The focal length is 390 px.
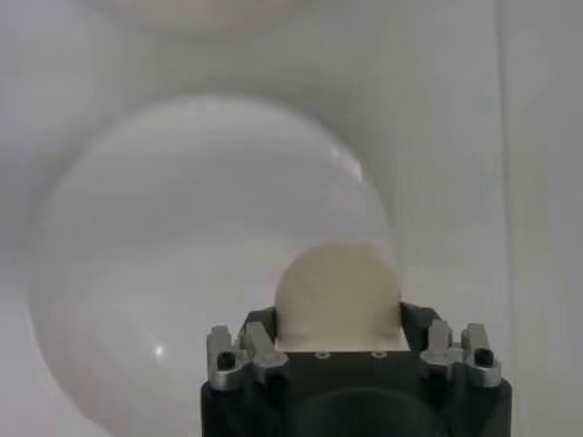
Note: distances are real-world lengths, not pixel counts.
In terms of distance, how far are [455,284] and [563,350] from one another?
0.538 feet

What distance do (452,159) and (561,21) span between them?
0.23 m

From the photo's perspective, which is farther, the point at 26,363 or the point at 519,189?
the point at 519,189

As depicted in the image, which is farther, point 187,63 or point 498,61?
point 498,61

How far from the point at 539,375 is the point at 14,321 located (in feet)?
1.73

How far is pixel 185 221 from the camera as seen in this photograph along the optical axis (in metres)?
0.36

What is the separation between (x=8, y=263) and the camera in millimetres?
337

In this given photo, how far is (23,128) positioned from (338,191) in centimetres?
27.7

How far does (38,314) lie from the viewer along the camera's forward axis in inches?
12.82

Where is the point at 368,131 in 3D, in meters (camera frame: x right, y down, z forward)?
(0.081, -0.090, 0.402)

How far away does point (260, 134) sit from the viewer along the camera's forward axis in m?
0.37

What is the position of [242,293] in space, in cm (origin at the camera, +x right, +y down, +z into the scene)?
(-4.4, 7.0, 36.8)

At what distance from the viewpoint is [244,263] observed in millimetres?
369

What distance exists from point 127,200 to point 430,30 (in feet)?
1.17

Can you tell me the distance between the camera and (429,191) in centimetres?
41.2

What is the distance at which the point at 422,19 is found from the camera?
41.7 centimetres

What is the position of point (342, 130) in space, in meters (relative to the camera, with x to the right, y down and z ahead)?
(0.053, -0.090, 0.397)

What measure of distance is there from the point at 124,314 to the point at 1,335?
0.09 meters

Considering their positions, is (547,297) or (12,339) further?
(547,297)

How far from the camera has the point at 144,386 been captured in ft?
1.14

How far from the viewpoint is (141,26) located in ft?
1.20
